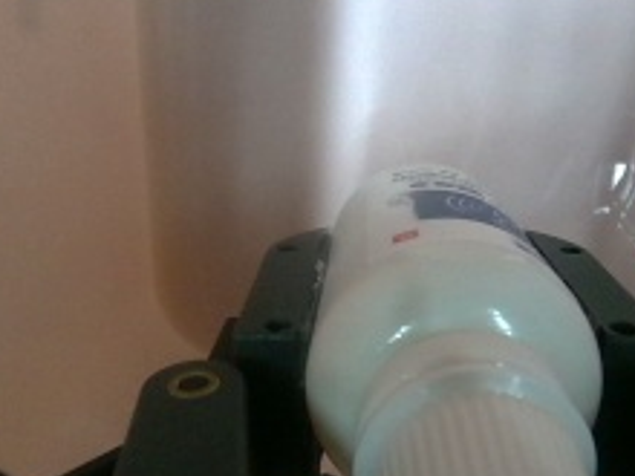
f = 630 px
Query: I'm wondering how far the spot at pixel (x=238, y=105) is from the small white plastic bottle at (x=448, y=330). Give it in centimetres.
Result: Best guess: 7.2 cm.
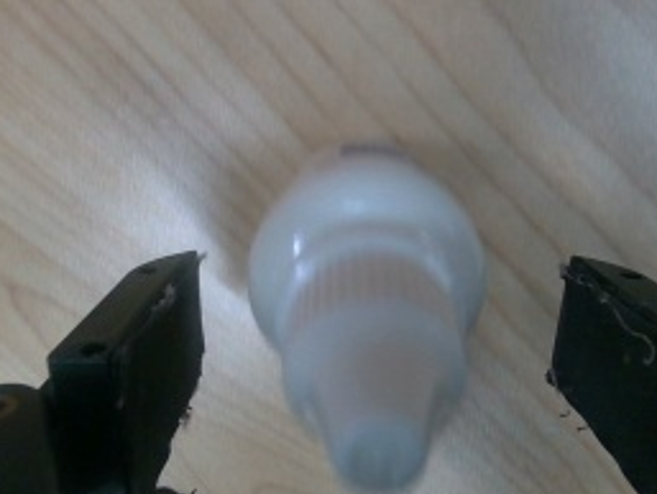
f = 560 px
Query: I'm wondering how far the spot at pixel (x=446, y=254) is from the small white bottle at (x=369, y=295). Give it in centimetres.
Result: Best guess: 1.7 cm.
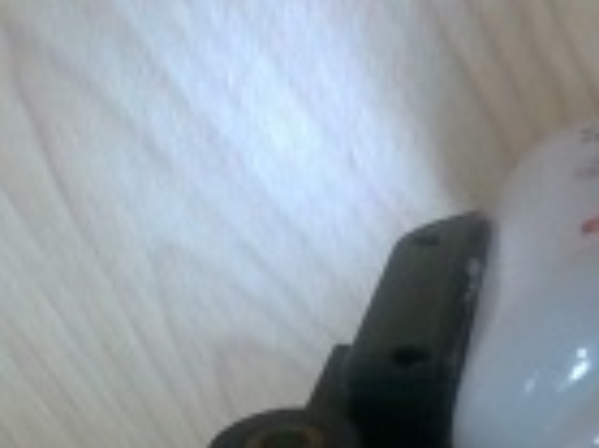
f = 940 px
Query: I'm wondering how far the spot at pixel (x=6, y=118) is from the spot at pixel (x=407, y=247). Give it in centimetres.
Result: Best guess: 5.2 cm.
